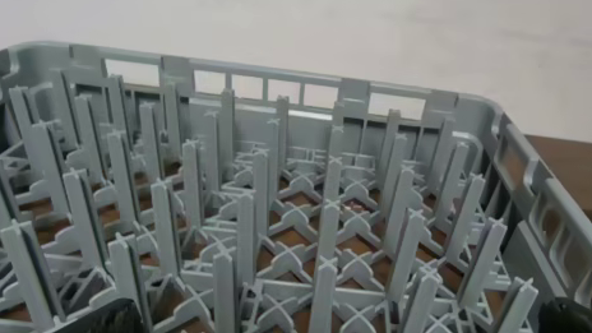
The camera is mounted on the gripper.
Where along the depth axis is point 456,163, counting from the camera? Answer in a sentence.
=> The range from the camera to point 456,163 is 36.4 cm.
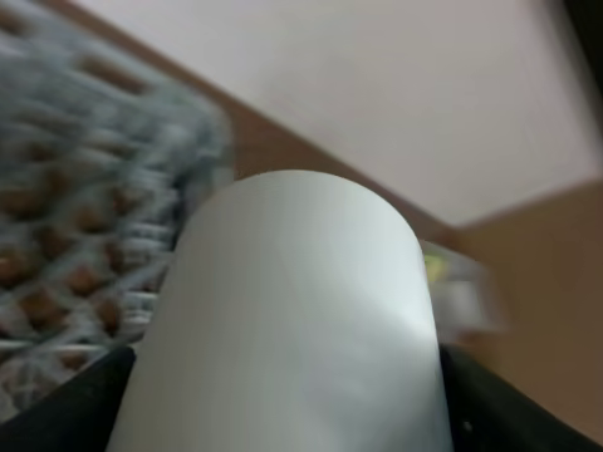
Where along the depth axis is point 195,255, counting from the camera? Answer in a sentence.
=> The range from the camera to point 195,255 is 8.8 cm.
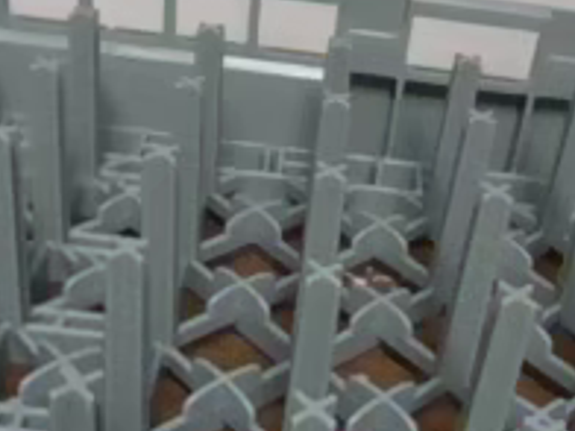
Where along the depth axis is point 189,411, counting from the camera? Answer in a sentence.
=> The range from the camera to point 189,411 is 31.2 cm.
